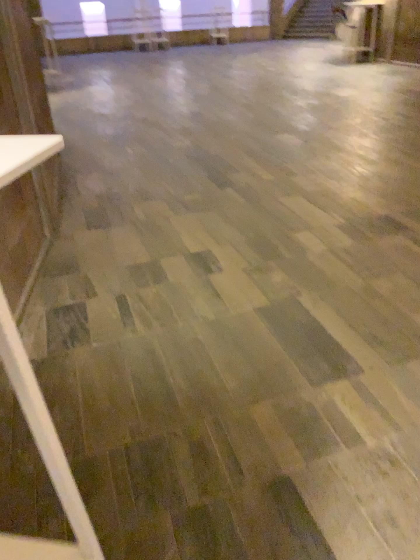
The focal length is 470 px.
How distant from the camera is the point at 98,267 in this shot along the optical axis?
283 centimetres

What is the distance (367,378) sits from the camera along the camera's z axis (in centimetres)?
190

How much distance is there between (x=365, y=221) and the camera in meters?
3.27

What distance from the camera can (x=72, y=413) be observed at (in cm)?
178

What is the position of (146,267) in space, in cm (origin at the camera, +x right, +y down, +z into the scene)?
(-37, -4, 280)

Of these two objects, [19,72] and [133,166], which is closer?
[19,72]

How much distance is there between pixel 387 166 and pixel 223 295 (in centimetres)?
264

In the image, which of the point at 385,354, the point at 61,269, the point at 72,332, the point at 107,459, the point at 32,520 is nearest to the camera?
the point at 32,520

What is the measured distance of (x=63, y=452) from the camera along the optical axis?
162cm

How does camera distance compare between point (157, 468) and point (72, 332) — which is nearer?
point (157, 468)

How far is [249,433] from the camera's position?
66.3 inches

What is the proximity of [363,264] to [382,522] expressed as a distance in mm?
1612

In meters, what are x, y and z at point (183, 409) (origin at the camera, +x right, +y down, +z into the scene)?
(-0.10, 0.52, 1.80)

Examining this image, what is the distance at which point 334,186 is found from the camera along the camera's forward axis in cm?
390

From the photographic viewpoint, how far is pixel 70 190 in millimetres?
4000

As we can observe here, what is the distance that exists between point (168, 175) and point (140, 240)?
4.58 ft

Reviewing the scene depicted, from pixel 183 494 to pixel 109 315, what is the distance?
1109 millimetres

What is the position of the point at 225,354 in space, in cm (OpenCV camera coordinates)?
(7, 36, 207)

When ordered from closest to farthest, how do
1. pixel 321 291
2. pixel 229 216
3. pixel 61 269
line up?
pixel 321 291 < pixel 61 269 < pixel 229 216

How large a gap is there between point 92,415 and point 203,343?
596 millimetres

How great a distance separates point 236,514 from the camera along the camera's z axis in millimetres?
1415

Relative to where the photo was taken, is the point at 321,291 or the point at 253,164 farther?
the point at 253,164

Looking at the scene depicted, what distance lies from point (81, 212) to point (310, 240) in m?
1.75
